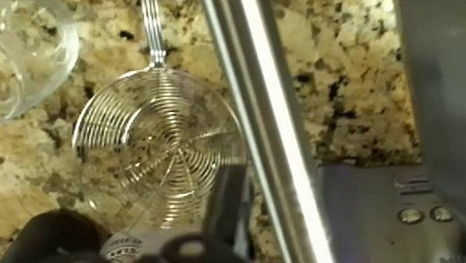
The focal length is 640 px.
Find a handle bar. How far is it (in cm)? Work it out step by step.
Location: (245, 42)
Edge pixels: (225, 72), (282, 55)
Span in the image = √((282 - 225)² + (72 - 55)²) = 59 px
Real span ≈ 1.6 cm
Depth = focal length × real span / span in the image = 640 × 1.6 / 59 = 17.4 cm
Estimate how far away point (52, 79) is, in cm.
46.6
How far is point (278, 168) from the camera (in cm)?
18.1
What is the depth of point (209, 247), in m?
0.115
